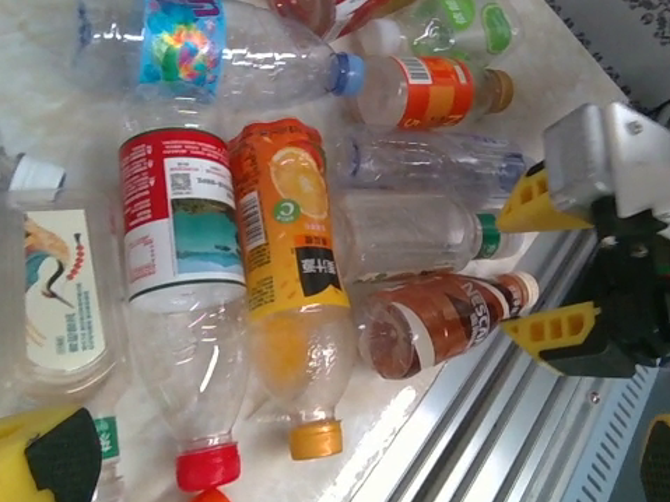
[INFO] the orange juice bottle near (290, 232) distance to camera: 324 mm
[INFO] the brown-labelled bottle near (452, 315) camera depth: 347 mm
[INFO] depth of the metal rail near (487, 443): 400 mm
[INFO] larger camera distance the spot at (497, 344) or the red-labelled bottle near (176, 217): the spot at (497, 344)
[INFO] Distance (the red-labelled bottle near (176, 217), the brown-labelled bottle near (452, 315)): 176 mm
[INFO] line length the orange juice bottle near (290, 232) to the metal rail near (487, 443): 219 mm
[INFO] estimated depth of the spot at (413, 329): 327 mm
